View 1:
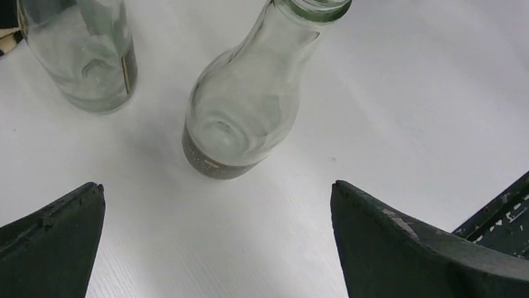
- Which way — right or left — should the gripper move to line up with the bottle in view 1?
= left
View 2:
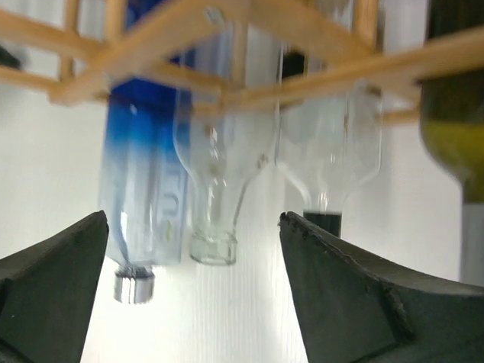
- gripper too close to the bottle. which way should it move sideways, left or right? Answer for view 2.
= right
